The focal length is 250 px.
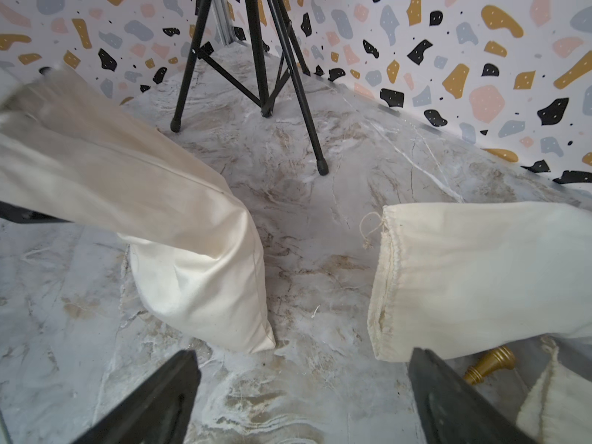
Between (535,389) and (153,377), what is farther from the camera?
(535,389)

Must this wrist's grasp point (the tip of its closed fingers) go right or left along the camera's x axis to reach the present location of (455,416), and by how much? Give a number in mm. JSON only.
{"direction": "right", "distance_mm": 41}

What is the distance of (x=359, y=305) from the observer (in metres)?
0.321

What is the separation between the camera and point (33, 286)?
370 mm

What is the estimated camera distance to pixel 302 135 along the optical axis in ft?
1.605

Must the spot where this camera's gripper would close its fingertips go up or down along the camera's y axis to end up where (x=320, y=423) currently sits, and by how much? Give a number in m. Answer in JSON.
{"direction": "down", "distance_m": 0.148}

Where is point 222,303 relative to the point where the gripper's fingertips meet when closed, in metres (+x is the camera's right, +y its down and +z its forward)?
(-0.072, 0.020, 0.137)

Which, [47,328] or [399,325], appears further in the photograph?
[47,328]

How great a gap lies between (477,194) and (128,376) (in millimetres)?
545

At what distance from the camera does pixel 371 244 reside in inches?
14.32

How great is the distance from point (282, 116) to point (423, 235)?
14.98 inches

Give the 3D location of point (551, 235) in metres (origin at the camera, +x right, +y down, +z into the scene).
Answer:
(0.270, 0.013, 0.251)

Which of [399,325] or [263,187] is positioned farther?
[263,187]

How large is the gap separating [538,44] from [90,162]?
54.4 cm

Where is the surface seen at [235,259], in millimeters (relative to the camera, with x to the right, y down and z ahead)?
(-53, 31, 224)

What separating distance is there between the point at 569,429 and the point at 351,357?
0.612ft

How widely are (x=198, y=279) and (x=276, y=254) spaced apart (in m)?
0.162

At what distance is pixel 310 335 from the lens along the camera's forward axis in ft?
1.004

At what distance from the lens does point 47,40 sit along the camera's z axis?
504 mm

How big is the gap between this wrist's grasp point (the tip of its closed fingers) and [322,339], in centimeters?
22.6

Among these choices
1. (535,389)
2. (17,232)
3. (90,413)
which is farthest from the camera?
(17,232)

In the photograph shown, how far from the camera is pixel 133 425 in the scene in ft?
0.214

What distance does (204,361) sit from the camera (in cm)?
30.2

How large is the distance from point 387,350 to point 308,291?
11.7cm

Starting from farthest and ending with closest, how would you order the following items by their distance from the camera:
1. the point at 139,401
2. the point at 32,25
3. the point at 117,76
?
the point at 117,76 → the point at 32,25 → the point at 139,401

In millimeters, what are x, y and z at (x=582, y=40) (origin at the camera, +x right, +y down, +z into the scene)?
(373, -220, 306)

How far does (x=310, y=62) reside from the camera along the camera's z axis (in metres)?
0.618
